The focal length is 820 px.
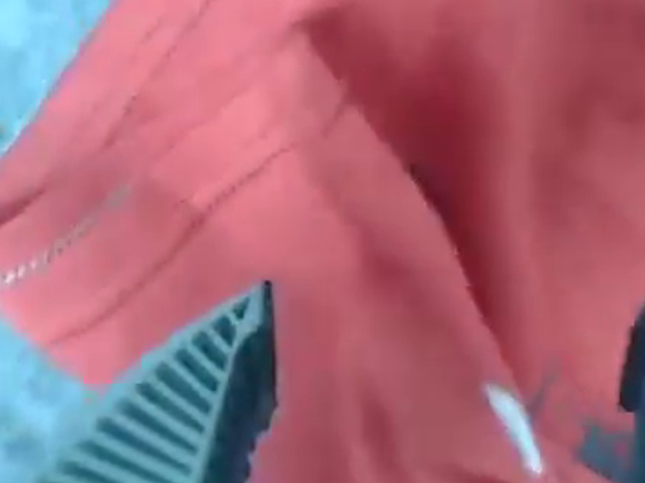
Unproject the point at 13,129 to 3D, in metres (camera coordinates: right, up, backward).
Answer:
(-0.066, 0.024, -0.176)

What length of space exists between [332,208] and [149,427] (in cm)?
9.7

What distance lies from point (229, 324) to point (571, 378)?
0.410 feet

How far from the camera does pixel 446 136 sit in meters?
0.19

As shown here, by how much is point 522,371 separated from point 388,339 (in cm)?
3.6

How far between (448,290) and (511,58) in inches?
2.24

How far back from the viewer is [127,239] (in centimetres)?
18.7

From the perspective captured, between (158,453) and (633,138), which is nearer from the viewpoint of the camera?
(158,453)

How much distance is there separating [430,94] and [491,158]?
0.068 ft

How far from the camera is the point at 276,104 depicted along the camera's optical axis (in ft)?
0.58

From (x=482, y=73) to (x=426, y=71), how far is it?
0.01 metres

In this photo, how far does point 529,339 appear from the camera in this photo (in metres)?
0.21

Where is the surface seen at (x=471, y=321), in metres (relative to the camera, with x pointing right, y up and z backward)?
(0.037, -0.019, -0.203)

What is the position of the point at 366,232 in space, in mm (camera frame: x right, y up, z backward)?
(10, 2, -193)

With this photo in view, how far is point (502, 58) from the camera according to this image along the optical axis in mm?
181

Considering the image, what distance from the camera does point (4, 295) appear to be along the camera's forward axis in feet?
0.62

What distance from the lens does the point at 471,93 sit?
18.4 centimetres

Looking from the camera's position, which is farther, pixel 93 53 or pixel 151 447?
pixel 93 53

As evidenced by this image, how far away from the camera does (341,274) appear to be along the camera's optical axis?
0.655 ft

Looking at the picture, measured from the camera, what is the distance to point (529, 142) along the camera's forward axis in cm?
19.0

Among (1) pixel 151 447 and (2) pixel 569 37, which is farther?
(2) pixel 569 37
